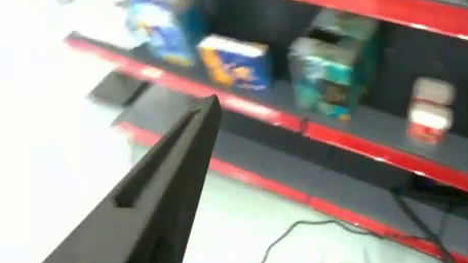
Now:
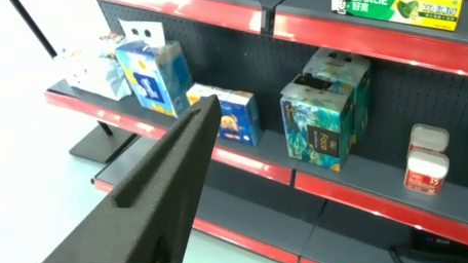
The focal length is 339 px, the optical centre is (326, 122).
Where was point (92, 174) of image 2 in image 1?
[111, 119]
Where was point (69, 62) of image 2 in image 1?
[82, 9]
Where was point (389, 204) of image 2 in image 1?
[392, 152]
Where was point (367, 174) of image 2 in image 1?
[373, 124]
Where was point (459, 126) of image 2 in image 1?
[463, 80]
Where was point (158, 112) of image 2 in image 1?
[173, 62]
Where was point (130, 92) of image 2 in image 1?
[143, 43]
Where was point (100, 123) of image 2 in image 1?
[116, 68]
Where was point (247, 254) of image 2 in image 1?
[262, 191]
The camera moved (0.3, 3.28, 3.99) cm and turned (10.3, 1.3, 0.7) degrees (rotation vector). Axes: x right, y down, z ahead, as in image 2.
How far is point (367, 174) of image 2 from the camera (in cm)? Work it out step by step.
Match in image 1: (373, 124)
Lens distortion: small
Without the rotation = (373, 124) rotated by (-10.3, -1.3, -0.7) degrees = (366, 185)
Disparity in y = 185 - 174 = 11 px
Pixels from centre = 185 - 122 = 63 px
Depth = (focal length × move down - pixels from centre × move ahead) / disparity = (339 × 3.28 - 63 × 3.99) / 11 = (1111.92 - 251.37) / 11 = 860.55 / 11 = 78.2 cm
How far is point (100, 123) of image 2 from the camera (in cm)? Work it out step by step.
Match in image 1: (116, 68)
Lens distortion: small
Without the rotation = (116, 68) rotated by (-10.3, -1.3, -0.7) degrees = (107, 132)
Disparity in y = 132 - 123 = 9 px, too small to triangulate
Estimated depth ≈ 151.1 cm
